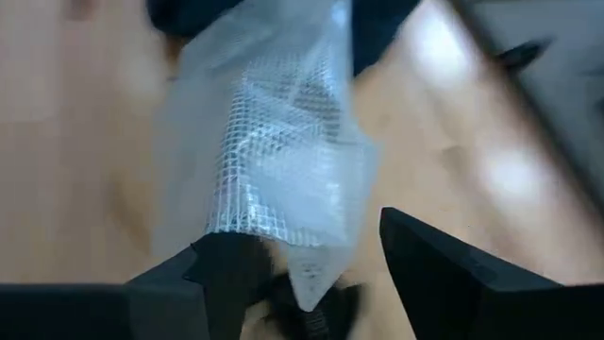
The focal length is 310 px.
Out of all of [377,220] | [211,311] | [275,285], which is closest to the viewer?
[211,311]

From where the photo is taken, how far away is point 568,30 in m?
0.498

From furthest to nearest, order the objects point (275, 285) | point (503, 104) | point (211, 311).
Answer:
point (503, 104) > point (275, 285) > point (211, 311)

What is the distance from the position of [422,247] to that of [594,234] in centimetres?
42.2

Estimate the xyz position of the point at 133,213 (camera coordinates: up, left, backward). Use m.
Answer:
(-0.044, 0.167, -0.305)

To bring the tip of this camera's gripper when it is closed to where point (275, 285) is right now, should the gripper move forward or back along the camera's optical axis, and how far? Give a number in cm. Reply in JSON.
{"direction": "forward", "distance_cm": 16.5}

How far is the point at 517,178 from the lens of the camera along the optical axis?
0.374 meters

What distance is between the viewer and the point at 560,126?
16.24 inches

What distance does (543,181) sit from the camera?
0.377 meters

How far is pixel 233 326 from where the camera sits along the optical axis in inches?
2.99

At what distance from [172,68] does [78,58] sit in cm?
11.3

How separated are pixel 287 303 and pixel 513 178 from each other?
0.313 meters

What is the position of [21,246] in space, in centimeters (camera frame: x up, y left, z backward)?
(-7.1, 25.8, -28.0)

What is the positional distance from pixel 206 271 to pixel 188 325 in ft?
0.041

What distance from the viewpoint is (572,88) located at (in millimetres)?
446

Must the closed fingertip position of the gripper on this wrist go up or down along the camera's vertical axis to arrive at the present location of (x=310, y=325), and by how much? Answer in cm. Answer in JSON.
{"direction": "down", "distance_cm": 11.2}

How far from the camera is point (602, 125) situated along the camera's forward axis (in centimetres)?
42.2

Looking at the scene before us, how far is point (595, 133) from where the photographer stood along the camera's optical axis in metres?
0.415

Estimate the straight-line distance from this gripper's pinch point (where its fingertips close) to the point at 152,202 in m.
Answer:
0.261

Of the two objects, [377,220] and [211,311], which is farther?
[377,220]

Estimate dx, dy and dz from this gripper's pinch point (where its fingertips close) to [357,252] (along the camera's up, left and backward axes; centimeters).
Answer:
(-6.6, -4.8, -20.6)

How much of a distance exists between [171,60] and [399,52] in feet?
1.034

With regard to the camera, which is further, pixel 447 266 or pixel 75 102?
pixel 75 102

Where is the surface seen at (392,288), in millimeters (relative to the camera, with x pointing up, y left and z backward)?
(-118, -91, -304)

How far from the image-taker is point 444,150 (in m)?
0.379

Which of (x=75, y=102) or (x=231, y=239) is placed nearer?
(x=231, y=239)

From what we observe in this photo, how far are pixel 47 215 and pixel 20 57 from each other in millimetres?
215
